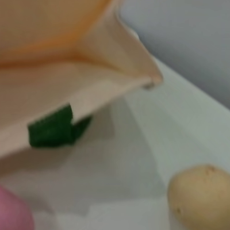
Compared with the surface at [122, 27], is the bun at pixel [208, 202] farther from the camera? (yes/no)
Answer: no
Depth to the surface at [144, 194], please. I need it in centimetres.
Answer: Close to 33.1 centimetres.
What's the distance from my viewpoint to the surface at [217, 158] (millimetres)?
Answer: 373 millimetres, roughly.
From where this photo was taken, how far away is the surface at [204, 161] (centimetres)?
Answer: Close to 36.6 centimetres.
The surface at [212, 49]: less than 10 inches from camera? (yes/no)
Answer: no
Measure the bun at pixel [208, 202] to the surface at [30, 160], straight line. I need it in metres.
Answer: Straight line: 0.183 metres.
